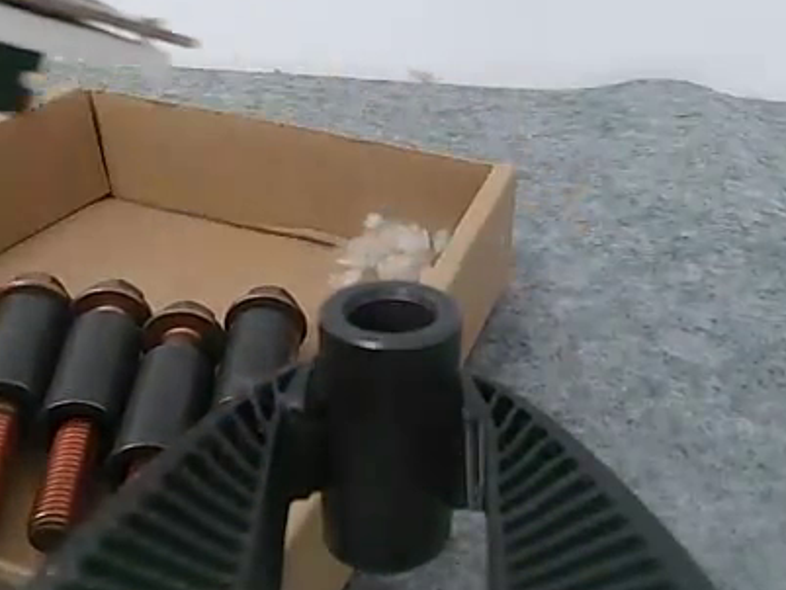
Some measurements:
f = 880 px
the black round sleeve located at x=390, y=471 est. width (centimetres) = 2
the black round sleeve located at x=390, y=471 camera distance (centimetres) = 11
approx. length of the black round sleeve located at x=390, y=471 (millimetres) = 38
